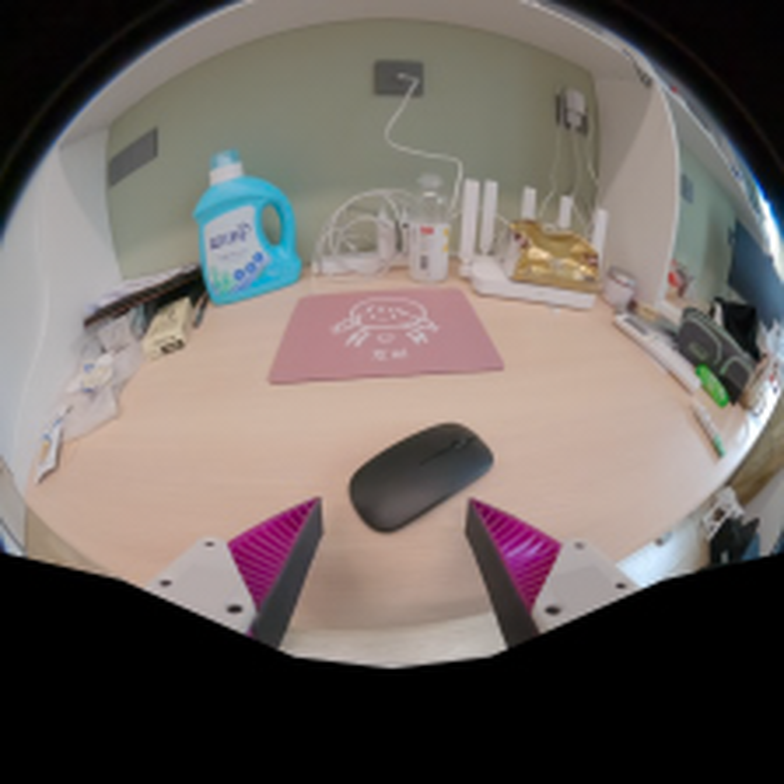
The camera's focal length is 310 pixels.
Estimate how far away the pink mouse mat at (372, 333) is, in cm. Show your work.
True size ≈ 25.8 cm
Endpoints: (282, 339), (482, 327)
Size in pixels = √((482 − 282)² + (339 − 327)²) = 200 px
Distance from the camera = focal length × true size ÷ size in pixels = 310 × 25.8 ÷ 200 = 40.0 cm
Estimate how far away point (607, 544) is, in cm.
16.7
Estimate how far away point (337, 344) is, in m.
0.36
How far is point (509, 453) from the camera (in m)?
0.24
